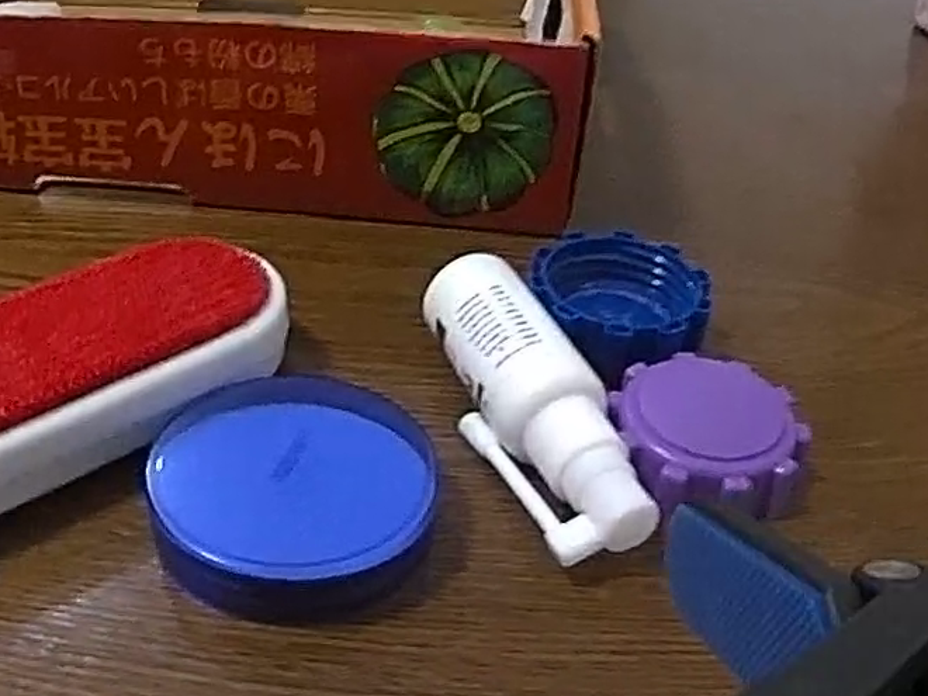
(1) If this photo were printed on thin paper and viewed through the back against a light, would the deep blue notched cap at (620, 298) appear to the left or right of the round translucent blue lid?
Solution: left
(2) If the photo were rotated a quarter turn clockwise, would the deep blue notched cap at (620, 298) end up nearer the bottom or top?
Solution: bottom
(3) If you sort the green pumpkin and the purple notched cap at (713, 429) by x ascending, which is at index 0, the green pumpkin or the purple notched cap at (713, 429)?
Solution: the green pumpkin
(4) On a mirror-reversed display of this view, which side of the round translucent blue lid would the purple notched cap at (713, 429) show up on, left or right?
Solution: left
(5) Cutting away the image from the top down, is the green pumpkin gone before the purple notched cap at (713, 429)?
Solution: yes
